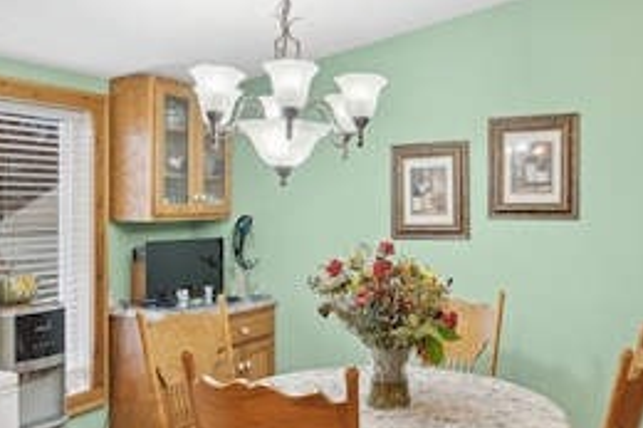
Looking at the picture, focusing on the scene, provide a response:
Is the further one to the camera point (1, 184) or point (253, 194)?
point (253, 194)

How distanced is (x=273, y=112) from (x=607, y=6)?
1.89 metres

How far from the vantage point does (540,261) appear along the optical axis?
346cm

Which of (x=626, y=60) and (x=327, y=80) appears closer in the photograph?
(x=626, y=60)

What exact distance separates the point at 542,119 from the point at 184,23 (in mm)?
1769

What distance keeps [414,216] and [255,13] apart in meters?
1.37

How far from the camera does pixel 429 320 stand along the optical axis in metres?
2.27

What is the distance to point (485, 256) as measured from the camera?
361 cm

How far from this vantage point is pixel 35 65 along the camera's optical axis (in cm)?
347

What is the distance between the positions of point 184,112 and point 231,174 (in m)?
0.53

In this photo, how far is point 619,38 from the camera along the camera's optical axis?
326 centimetres

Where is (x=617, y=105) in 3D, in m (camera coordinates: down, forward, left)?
(-0.51, 3.28, -1.39)

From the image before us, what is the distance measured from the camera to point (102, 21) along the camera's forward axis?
118 inches

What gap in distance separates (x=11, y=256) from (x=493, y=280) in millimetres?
2397

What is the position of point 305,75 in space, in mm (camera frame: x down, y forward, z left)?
(-429, 2182, 48)

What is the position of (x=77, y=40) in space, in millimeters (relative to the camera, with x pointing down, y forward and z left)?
(-781, 3197, 1094)

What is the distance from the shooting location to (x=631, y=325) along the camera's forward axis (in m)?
3.25

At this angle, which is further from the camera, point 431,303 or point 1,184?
point 1,184

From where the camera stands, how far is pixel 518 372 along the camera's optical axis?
11.6 ft

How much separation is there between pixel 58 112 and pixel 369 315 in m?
2.24

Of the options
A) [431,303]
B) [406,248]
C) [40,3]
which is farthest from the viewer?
[406,248]

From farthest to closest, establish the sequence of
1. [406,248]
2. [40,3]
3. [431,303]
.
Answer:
[406,248] → [40,3] → [431,303]

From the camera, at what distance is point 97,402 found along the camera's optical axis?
3727 millimetres
